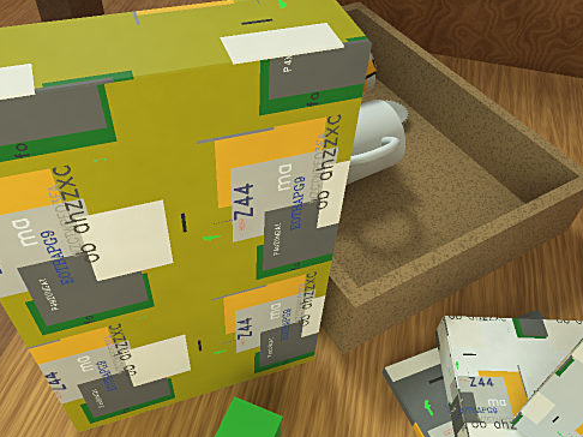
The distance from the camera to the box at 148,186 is 0.272 m.
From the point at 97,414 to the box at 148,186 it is 0.233 m.
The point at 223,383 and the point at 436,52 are 0.697 m apart.
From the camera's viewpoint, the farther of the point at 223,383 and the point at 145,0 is the point at 145,0.
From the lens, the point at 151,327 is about 0.360 m away.
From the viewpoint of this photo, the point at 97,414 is 0.418 m away.
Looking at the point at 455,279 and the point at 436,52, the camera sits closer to the point at 455,279.
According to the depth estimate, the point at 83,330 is 0.337 m from the camera.
